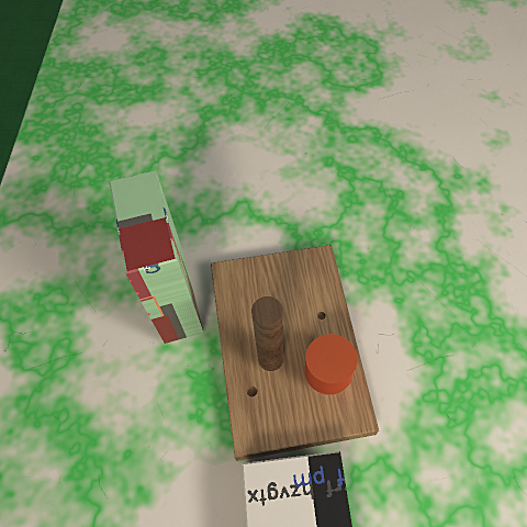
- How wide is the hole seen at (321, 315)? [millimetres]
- 5 millimeters.
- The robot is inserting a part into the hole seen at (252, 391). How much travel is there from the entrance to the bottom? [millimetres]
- 4 millimeters.
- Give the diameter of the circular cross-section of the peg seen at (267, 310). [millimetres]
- 13 millimeters.
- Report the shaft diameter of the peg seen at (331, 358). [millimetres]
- 26 millimeters.
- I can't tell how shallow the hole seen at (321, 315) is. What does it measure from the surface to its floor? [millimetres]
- 4 millimeters.
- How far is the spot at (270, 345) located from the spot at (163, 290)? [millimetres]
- 56 millimeters.
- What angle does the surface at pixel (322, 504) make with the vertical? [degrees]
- 90 deg.
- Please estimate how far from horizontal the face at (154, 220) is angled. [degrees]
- 0 deg.
